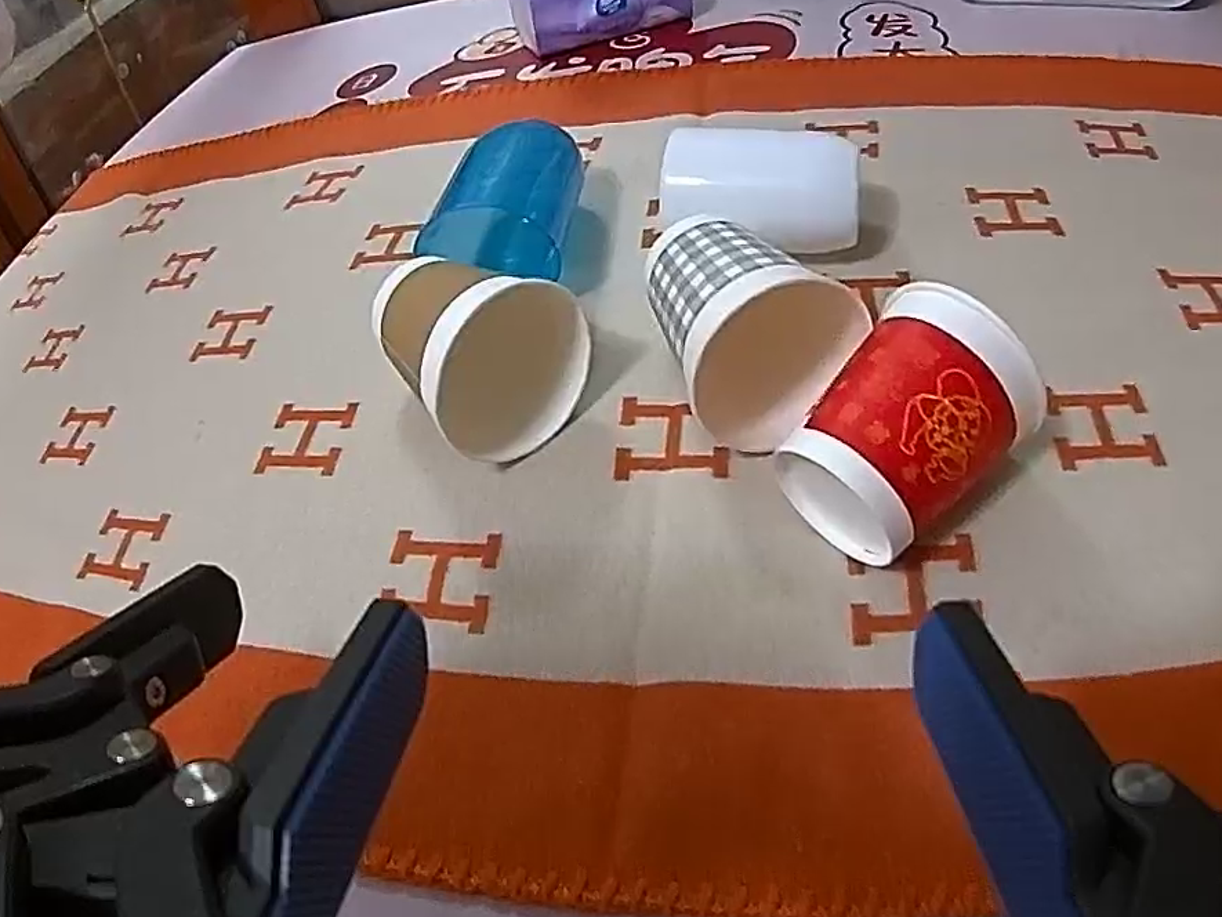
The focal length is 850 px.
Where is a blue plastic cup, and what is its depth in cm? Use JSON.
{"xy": [506, 202], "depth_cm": 37.1}
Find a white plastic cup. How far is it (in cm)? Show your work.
Location: (761, 185)
Edges: (659, 184), (859, 196)
Size in pixels = √((859 - 659)² + (196 - 184)²) = 200 px
Physical size ≈ 9.0 cm
Distance = focal length · physical size / size in pixels = 850 · 9.0 / 200 = 38.2 cm
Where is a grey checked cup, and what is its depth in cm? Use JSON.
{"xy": [751, 330], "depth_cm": 29.0}
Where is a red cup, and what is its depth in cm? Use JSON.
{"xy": [910, 420], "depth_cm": 25.2}
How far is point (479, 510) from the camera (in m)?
0.323
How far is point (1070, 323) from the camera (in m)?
0.345
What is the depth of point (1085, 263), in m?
0.372
